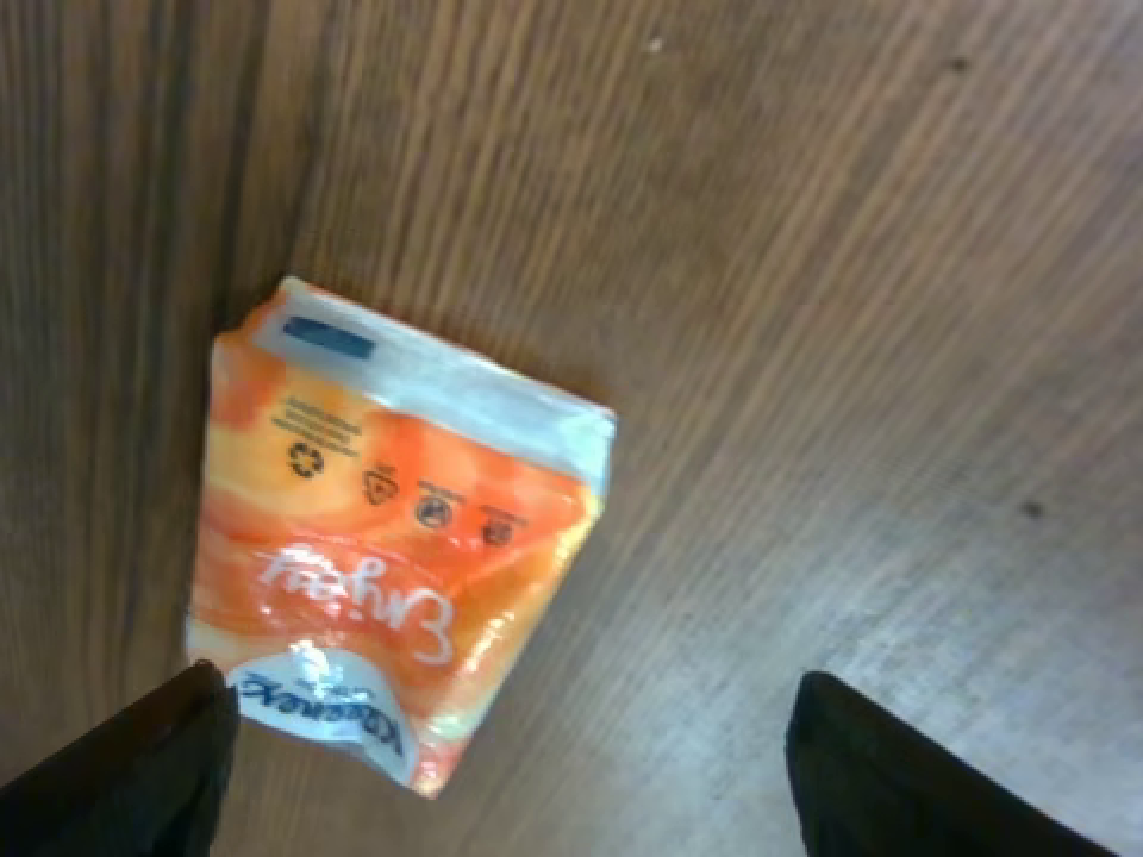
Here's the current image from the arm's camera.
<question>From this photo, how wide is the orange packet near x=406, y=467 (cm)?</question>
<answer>Close to 5.3 centimeters.</answer>
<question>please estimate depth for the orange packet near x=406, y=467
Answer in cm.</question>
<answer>That's 10.5 centimeters.</answer>
